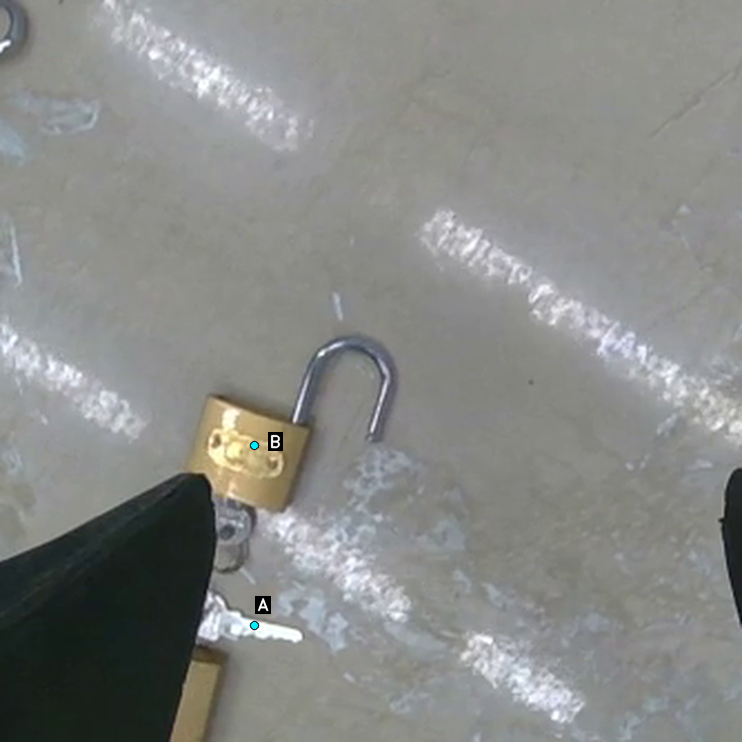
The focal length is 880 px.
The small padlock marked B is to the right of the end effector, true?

no

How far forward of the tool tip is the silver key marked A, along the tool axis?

0.052 m

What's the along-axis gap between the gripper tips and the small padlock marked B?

0.091 m

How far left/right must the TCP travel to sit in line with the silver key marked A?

left: 0.078 m

